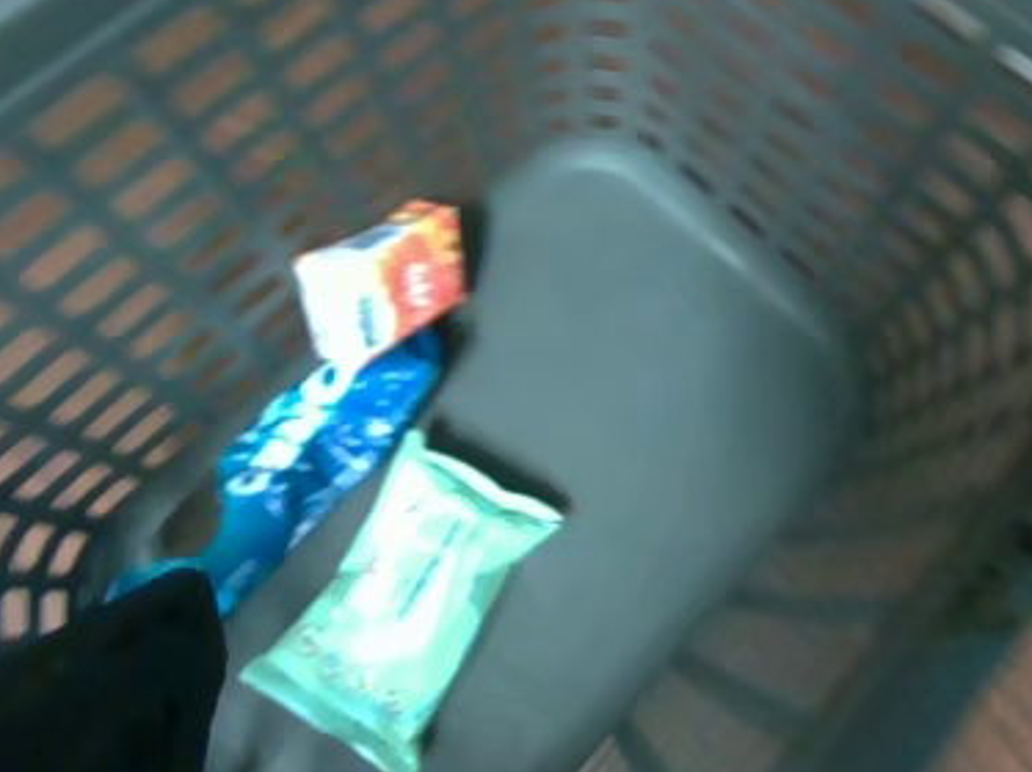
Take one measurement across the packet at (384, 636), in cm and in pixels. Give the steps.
Real size ≈ 12.5 cm
Endpoints: (323, 732), (487, 477)
Apparent size = √((487 - 323)² + (732 - 477)²) = 303 px
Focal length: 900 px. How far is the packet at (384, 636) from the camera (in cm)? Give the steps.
Distance from the camera = focal length · real size / apparent size = 900 · 12.5 / 303 = 37.1 cm
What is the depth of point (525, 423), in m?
0.443
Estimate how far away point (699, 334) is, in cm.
46.2
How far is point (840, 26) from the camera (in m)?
0.325
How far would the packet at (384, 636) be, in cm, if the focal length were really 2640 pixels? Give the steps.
Distance from the camera = focal length · real size / apparent size = 2640 · 12.5 / 303 = 108.9 cm
